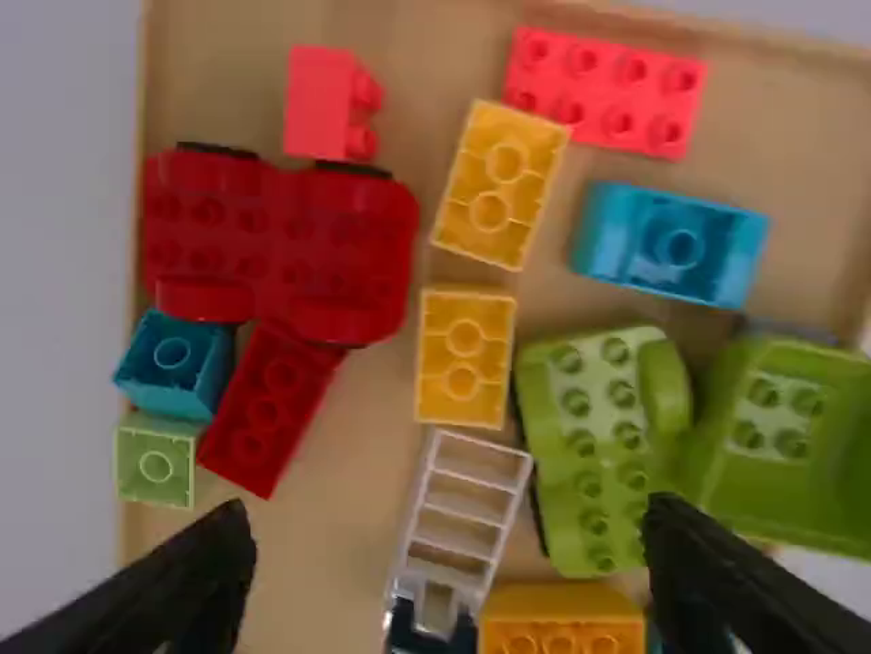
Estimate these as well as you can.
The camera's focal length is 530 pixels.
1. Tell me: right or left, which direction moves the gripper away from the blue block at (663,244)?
left
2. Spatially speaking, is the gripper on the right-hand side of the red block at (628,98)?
No
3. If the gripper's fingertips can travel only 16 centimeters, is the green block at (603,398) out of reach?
No
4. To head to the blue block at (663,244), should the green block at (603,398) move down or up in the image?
up
